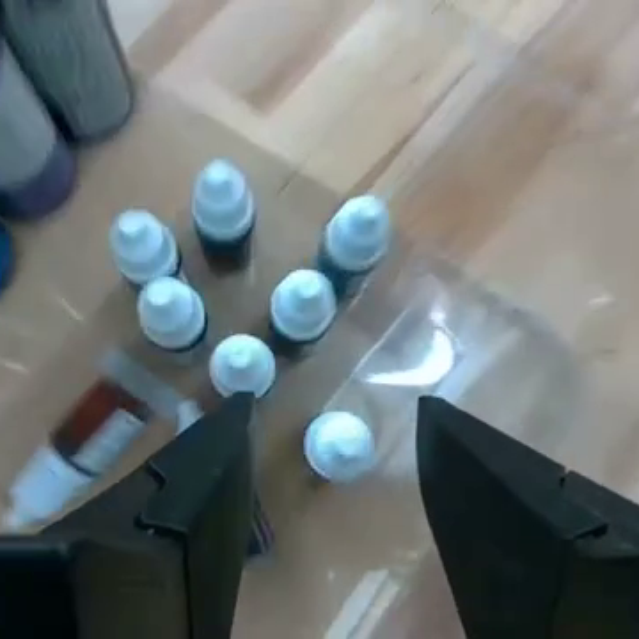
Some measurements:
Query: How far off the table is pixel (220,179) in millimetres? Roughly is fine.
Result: 44 millimetres.
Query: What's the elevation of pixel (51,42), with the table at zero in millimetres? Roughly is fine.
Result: 49 millimetres.
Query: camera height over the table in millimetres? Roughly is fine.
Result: 185 millimetres.
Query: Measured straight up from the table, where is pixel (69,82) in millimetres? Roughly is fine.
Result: 32 millimetres.
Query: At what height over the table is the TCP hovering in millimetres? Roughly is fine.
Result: 75 millimetres.
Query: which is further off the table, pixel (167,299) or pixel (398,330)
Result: Pixel (167,299).
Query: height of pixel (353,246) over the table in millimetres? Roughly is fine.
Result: 40 millimetres.
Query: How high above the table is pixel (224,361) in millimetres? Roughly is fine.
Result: 38 millimetres.
